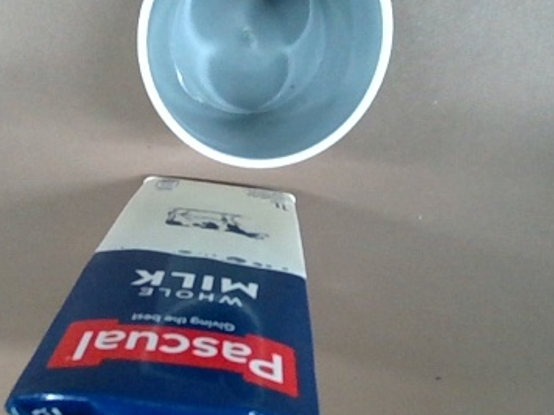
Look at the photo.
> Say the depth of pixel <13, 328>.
31.8 centimeters
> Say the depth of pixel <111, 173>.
29.9 centimeters
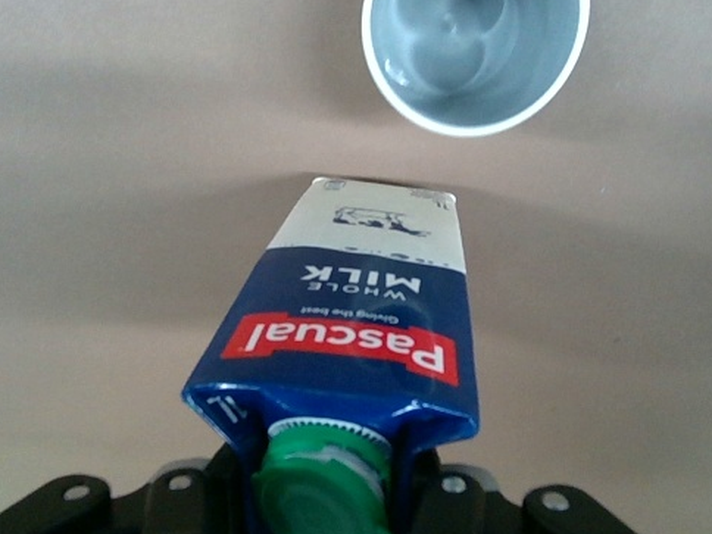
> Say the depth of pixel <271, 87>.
30.6 centimeters
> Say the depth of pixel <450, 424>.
11.7 centimeters
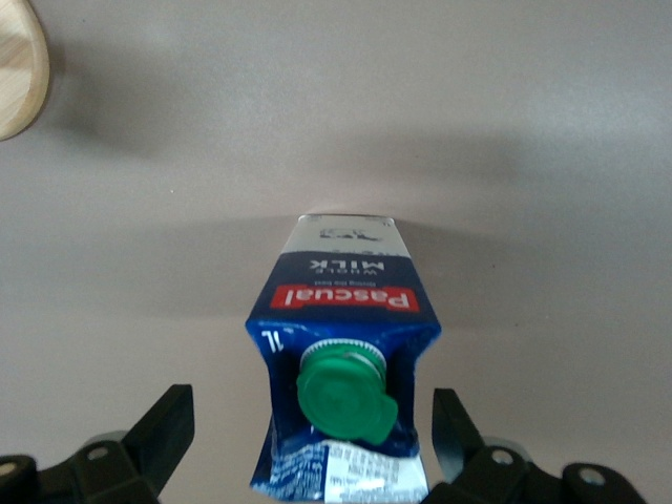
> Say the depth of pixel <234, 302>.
34.7 centimeters
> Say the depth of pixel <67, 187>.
31.9 centimeters
